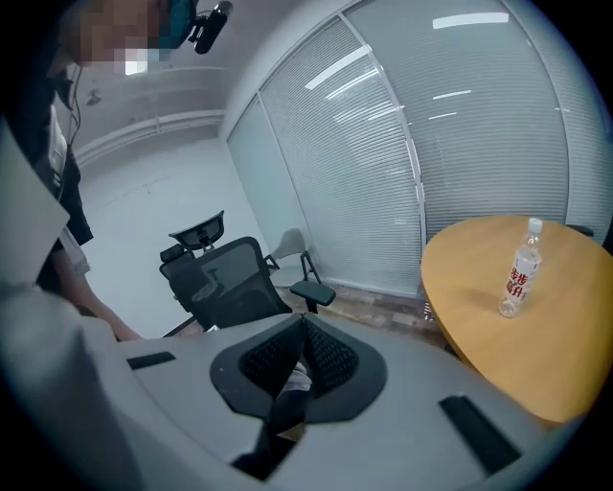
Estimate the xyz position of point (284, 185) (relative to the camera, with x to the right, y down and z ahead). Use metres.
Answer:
(-0.230, -0.653, 1.547)

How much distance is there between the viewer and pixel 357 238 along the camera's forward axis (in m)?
1.260

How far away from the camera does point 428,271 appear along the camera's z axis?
0.408 metres

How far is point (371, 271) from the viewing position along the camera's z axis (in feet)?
4.323

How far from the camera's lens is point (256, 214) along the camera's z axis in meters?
2.264

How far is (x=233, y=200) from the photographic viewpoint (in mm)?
2141

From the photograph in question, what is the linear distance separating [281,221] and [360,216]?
3.548 ft

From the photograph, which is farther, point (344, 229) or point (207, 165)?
point (207, 165)

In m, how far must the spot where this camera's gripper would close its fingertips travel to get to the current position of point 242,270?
0.751

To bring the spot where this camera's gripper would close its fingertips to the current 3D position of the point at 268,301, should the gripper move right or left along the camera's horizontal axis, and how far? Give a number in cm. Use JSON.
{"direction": "left", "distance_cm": 20.6}

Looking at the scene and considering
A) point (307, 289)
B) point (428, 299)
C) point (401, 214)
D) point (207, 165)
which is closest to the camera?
point (428, 299)

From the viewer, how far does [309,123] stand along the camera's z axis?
101.8 centimetres

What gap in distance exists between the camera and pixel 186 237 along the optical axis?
695 mm

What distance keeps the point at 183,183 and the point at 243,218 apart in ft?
3.577

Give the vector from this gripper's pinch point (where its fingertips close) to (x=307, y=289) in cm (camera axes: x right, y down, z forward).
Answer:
(1.7, 14.1, 50.1)

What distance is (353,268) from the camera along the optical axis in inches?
57.01

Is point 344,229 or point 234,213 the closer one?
point 344,229

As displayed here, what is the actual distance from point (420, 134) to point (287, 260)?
1.633 meters

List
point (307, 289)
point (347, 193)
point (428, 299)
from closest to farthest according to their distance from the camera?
1. point (428, 299)
2. point (307, 289)
3. point (347, 193)

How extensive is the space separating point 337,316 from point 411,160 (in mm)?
1366

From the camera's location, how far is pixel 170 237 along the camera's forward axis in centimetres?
161.3

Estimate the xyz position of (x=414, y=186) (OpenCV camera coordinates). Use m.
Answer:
(0.704, -0.372, 0.775)

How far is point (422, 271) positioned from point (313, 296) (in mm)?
413

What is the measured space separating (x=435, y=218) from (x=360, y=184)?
579 millimetres

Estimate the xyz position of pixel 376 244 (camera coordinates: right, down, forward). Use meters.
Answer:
(0.606, 0.001, 1.159)

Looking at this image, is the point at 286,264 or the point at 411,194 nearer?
the point at 411,194

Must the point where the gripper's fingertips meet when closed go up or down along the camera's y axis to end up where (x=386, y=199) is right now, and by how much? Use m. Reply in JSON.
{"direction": "up", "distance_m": 0.371}
